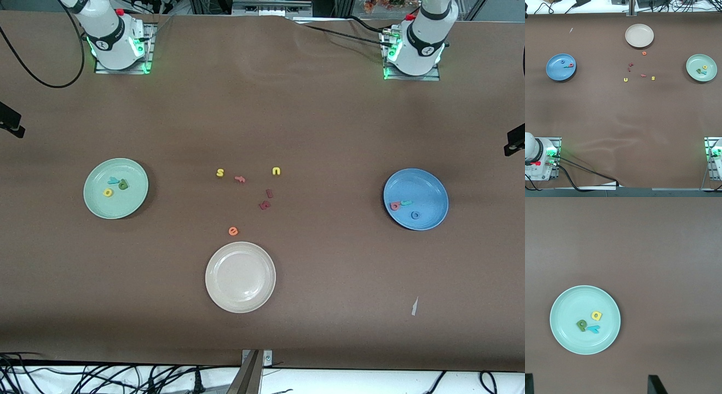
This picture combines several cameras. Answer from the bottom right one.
Operator: quick check: the green plate at column 566, row 333 left or right of the tool tip
Robot: left
Operator: How much distance separates the camera from the green plate at column 566, row 333 (cm)? No need to be exact.
Robot: about 57 centimeters
